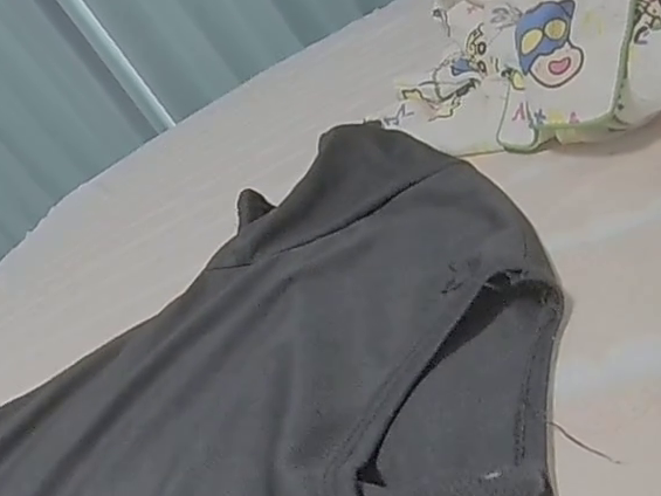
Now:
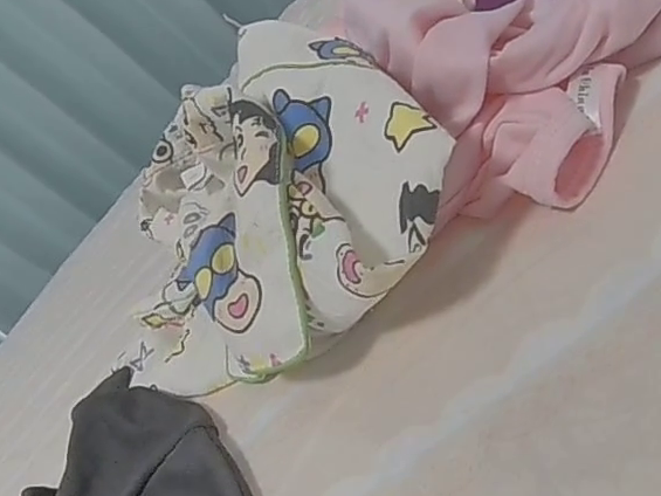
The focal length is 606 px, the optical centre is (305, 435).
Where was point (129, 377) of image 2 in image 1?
[382, 126]
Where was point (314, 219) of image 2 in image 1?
[655, 19]
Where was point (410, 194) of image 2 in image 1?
out of view
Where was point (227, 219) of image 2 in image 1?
[567, 1]
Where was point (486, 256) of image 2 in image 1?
out of view
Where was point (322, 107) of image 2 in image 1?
out of view
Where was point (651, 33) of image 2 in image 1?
out of view
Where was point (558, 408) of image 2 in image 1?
out of view
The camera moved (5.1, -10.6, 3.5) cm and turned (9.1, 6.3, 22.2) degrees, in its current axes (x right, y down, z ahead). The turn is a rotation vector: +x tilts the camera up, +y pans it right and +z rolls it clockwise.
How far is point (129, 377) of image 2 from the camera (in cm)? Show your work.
Match in image 1: (382, 126)
Lens distortion: too large to triangulate
Depth by eye ≈ 39.0 cm
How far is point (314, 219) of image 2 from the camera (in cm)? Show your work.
Match in image 1: (655, 19)
Lens distortion: too large to triangulate
Depth by eye ≈ 21.7 cm
